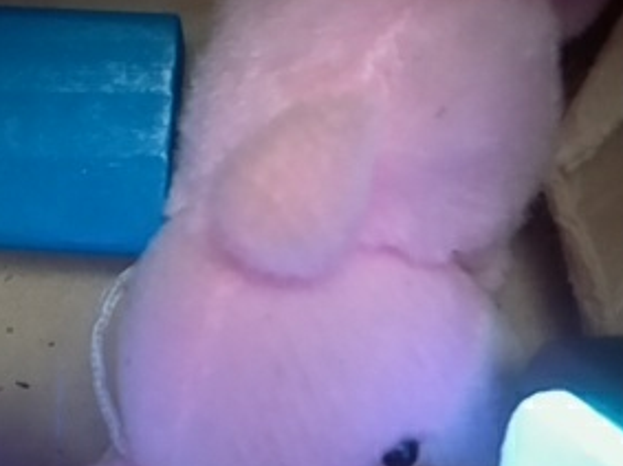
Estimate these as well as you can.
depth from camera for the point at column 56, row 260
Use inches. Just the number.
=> 3.5
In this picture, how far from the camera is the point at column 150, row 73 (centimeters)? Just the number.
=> 7.7
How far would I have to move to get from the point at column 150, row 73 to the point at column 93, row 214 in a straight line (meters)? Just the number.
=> 0.016
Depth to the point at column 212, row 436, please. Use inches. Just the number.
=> 2.4
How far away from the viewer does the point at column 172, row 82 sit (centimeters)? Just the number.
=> 7.7
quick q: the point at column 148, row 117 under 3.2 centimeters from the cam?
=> no
